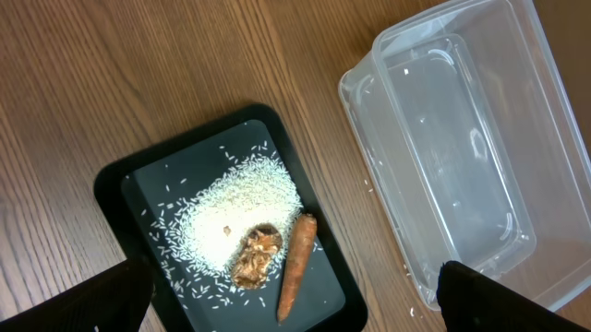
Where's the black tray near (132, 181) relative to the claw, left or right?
I'd say left.
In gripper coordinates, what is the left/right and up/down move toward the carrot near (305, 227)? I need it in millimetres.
Aligning the claw with the carrot near (305, 227) in the gripper frame takes 9 mm to the right and 129 mm down.
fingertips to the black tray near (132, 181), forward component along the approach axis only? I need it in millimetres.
200 mm or so.
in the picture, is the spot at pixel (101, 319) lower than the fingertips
Yes.
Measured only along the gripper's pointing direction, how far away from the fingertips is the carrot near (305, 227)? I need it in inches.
The carrot near (305, 227) is 7.6 in ahead.
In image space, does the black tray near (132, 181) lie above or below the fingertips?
In the image, the black tray near (132, 181) is above the fingertips.
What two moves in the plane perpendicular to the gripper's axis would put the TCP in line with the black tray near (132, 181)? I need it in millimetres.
The gripper should go 170 mm to the left and 77 mm down.
